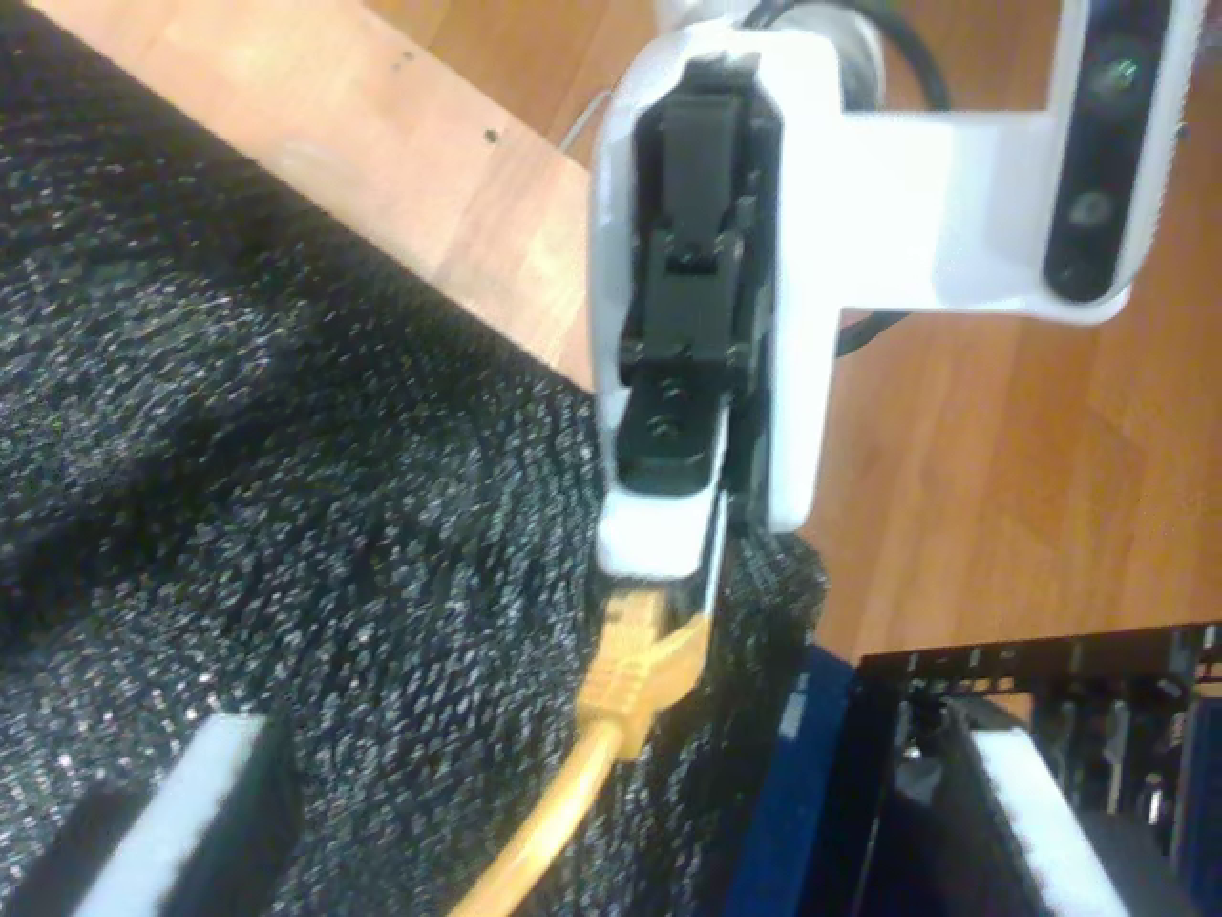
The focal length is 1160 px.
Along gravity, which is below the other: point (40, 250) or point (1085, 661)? point (40, 250)
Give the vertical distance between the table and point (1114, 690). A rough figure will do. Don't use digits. thirteen centimetres
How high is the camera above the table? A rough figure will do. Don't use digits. forty-eight centimetres
